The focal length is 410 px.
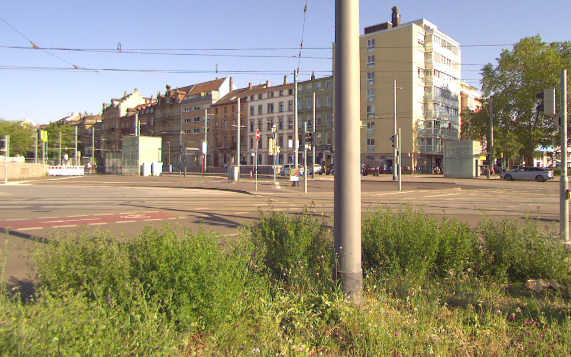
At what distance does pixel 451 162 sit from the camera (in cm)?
4904

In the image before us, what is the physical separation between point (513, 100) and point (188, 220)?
61586 mm

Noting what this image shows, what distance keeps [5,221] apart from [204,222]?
4735mm

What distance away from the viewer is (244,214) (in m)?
11.7

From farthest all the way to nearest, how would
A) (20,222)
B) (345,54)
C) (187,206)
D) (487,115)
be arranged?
(487,115) > (187,206) > (20,222) > (345,54)

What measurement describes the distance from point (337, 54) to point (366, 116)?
216 ft

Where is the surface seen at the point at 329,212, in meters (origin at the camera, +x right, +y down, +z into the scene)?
(0.47, 0.34, 4.33)

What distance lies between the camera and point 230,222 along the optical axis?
33.3 feet

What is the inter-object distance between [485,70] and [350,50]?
231ft

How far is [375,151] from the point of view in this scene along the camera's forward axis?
220ft

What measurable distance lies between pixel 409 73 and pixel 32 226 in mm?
60985

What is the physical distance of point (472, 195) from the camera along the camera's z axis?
18516 mm

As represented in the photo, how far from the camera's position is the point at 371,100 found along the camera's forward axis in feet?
220

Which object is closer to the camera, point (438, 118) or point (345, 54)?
point (345, 54)

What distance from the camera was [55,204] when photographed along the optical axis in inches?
559

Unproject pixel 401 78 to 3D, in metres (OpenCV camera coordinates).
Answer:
(18.47, -15.34, 63.38)

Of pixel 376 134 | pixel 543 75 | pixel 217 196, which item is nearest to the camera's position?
pixel 217 196

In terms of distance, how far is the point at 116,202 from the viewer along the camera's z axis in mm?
14732

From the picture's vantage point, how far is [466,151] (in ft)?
151

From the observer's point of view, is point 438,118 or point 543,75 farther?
point 438,118

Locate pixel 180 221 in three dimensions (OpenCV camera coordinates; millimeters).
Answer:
(-2619, 1021, 10244)

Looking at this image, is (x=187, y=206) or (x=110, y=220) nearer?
(x=110, y=220)

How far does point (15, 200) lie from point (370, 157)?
57.9m
